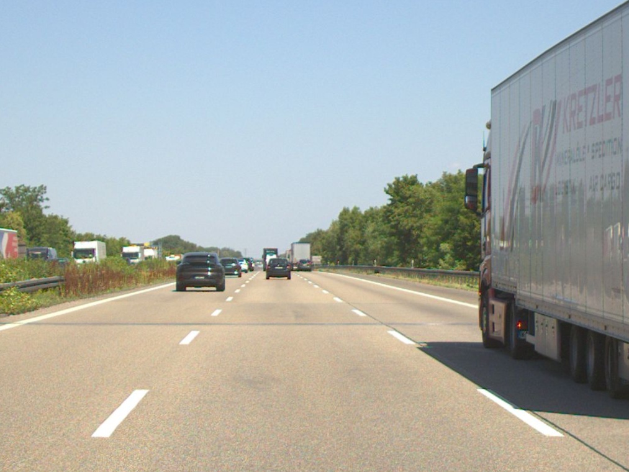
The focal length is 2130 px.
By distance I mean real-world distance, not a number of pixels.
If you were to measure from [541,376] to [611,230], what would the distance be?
3.82m

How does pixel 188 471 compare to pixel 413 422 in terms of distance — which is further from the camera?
pixel 413 422

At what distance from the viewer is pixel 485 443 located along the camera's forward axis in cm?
1722

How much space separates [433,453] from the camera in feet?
53.3

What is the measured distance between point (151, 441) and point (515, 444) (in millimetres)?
2949

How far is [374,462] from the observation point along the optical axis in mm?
15592

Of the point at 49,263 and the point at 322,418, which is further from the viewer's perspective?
the point at 49,263

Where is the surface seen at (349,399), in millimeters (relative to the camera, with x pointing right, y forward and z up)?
(358, 21820, -1665)

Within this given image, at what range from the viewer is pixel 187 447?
1680 centimetres

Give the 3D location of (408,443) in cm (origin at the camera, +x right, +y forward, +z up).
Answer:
(77, 1718, -166)

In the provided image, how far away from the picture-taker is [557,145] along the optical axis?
2683cm

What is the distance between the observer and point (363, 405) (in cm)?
2095

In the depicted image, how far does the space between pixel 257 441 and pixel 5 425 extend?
2612 mm

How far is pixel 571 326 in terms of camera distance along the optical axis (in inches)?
1022

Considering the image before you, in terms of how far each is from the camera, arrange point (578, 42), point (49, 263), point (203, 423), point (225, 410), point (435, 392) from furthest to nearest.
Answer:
point (49, 263) > point (578, 42) > point (435, 392) > point (225, 410) > point (203, 423)

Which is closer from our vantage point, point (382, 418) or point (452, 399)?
point (382, 418)

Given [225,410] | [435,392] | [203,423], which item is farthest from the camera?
[435,392]

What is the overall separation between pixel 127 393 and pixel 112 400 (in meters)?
1.17

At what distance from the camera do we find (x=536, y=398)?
22.2 m

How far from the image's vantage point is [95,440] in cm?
1736

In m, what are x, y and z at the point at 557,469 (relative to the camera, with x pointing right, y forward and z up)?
(1.73, 15.14, -1.65)

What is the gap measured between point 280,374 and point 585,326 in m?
4.07

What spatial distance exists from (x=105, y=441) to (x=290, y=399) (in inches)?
189
